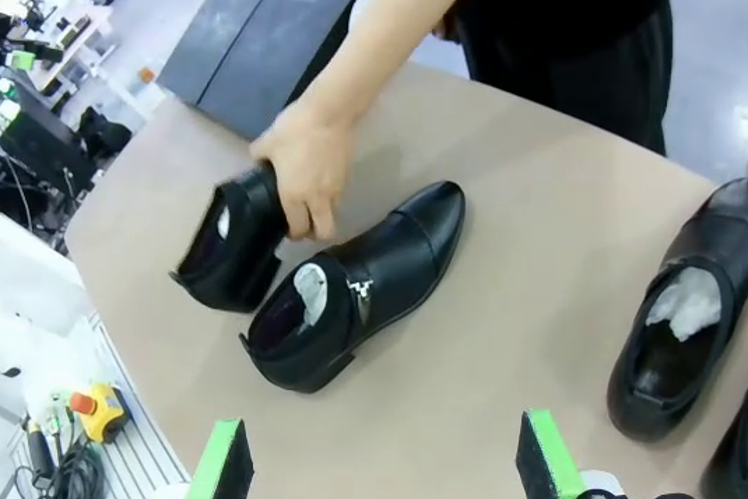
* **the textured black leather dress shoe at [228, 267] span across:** 8 cm.
